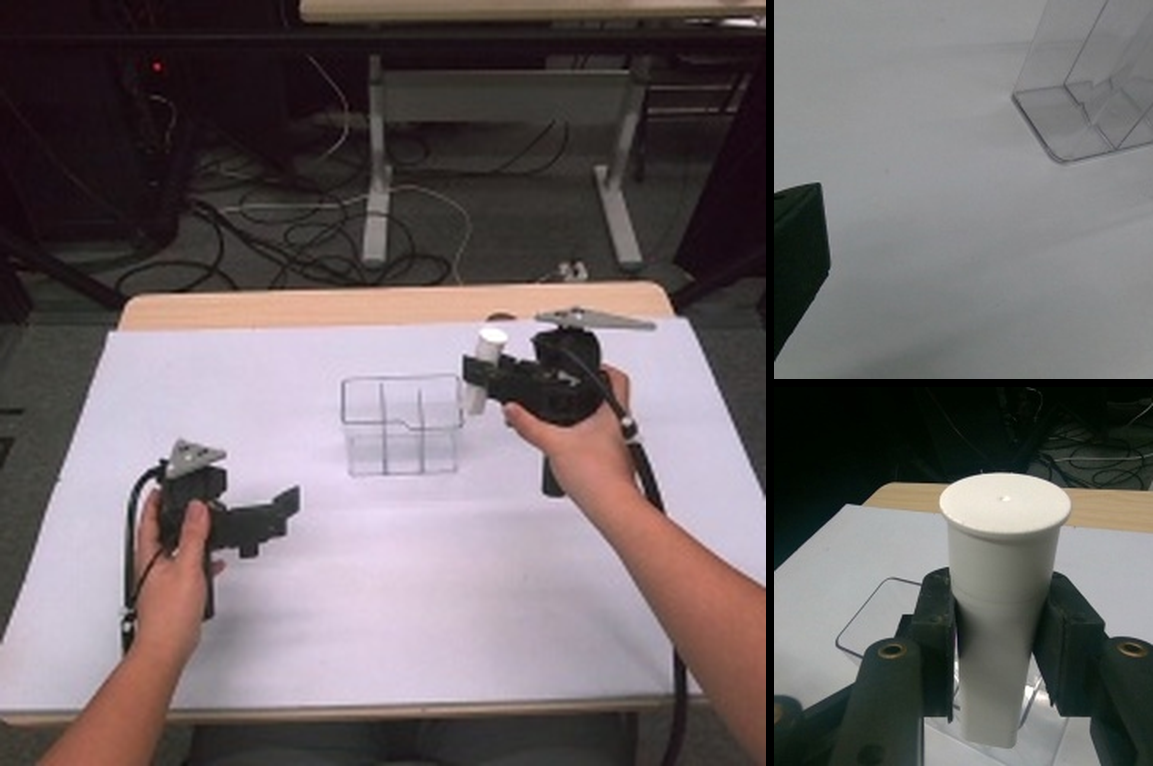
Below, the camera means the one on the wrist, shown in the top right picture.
Operator: which is deeper the spot at (829, 286) or the spot at (1008, 248)
Robot: The spot at (1008, 248) lies farther out.
Operator: Measure how far the spot at (1059, 264) and the spot at (829, 286) are from each other. Use centimeters.
Robot: Somewhere around 9.6 centimetres.
Operator: Need to know the nearer one: the spot at (941, 104) or the spot at (969, 181).
Robot: The closer one is the spot at (969, 181).
Operator: What depth would a depth sensor at the camera report for the spot at (1127, 227), in centimeters?
Robot: 18.9 centimetres from the camera.
